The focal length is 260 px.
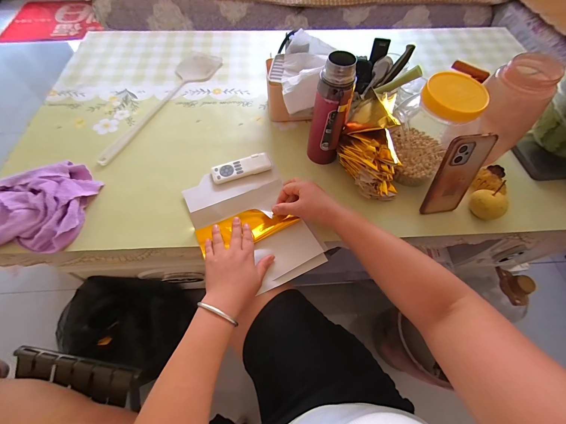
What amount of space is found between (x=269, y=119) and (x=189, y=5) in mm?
920

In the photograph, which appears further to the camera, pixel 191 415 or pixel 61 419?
pixel 61 419

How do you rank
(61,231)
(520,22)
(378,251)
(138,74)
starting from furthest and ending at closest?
(520,22) → (138,74) → (61,231) → (378,251)

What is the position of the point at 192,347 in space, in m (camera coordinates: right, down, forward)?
(-0.117, 0.176, 0.334)

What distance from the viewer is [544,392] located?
212mm

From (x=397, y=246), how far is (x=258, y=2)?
49.03 inches

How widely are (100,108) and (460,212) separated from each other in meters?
0.88

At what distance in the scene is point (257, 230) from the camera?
0.50 meters

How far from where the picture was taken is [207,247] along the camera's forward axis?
0.46m

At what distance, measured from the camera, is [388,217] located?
1.757 feet

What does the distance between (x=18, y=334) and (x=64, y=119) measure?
105.6cm

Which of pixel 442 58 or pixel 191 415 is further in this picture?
pixel 442 58

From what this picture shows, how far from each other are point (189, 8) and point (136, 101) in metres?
0.76

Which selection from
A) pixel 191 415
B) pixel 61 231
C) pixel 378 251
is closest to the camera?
pixel 191 415

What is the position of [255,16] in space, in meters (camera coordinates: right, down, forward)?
(-0.122, -0.880, 1.161)

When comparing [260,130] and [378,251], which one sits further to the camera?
[260,130]

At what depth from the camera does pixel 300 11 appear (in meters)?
1.17

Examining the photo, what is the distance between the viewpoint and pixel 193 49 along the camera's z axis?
0.80 meters

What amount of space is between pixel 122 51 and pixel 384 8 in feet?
3.66

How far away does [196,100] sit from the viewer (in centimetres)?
68.0

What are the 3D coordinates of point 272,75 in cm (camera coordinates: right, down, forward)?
(-2.4, -30.1, 57.0)

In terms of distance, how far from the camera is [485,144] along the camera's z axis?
1.347 feet

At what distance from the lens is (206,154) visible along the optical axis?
0.59 m
